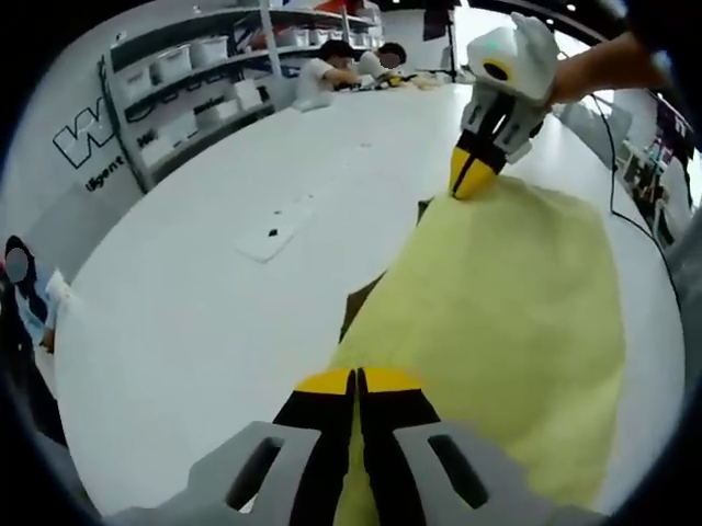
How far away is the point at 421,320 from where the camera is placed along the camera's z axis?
0.136 m

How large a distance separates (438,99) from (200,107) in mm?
2293

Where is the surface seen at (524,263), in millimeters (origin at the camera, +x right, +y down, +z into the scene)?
(135, 1, 151)

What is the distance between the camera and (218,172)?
38.1 cm

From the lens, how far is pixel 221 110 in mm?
1430

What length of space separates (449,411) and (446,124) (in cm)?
51.7

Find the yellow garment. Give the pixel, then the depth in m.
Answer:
(517,296), 0.134 m

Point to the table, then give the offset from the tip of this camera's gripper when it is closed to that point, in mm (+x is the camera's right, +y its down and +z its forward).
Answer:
(196,296), offset (-142, -20, 52)

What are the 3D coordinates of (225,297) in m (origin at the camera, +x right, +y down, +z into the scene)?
(-0.109, 0.029, 0.172)

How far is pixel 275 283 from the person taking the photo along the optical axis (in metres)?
0.176

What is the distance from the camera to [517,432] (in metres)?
0.077

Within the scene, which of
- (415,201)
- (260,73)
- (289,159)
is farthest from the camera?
(260,73)

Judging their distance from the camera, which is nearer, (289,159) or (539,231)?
(539,231)

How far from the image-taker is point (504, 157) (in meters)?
0.166

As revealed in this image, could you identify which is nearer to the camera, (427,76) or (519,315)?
(519,315)

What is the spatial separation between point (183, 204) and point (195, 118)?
6.641 feet

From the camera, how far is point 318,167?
0.308m

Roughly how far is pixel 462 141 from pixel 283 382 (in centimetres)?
25.4

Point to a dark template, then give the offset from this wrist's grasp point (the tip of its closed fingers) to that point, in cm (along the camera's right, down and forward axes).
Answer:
[358,306], offset (0.4, -2.1, 3.0)

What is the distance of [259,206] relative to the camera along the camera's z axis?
0.846 ft
